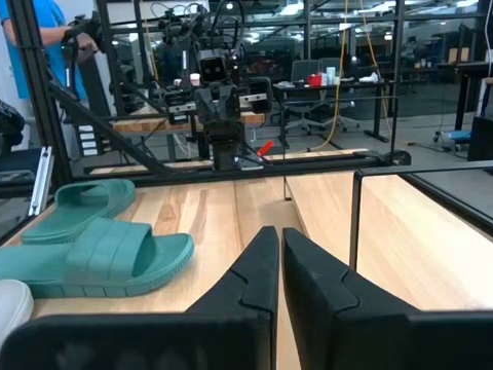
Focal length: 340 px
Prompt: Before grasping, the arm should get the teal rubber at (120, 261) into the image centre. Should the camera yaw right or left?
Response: left

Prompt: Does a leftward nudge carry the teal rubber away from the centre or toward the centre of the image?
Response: away from the centre

